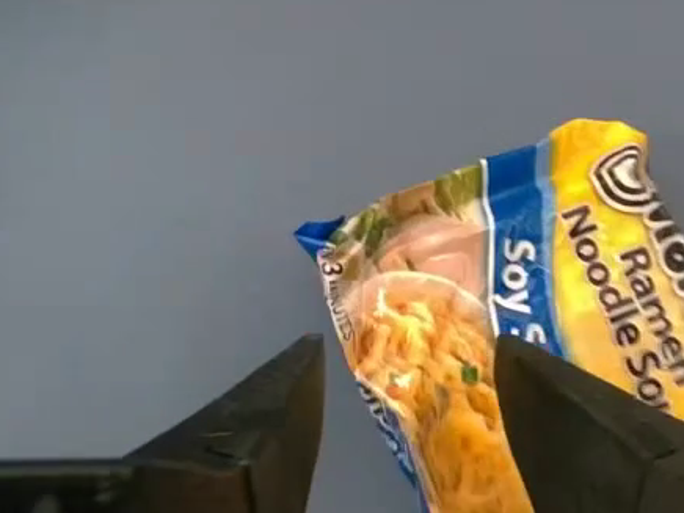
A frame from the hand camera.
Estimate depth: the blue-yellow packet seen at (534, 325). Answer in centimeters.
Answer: 13.0 centimeters
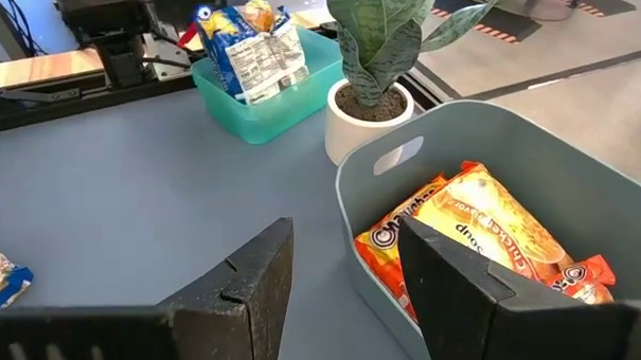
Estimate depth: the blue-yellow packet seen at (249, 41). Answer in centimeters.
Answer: 40.4 centimeters
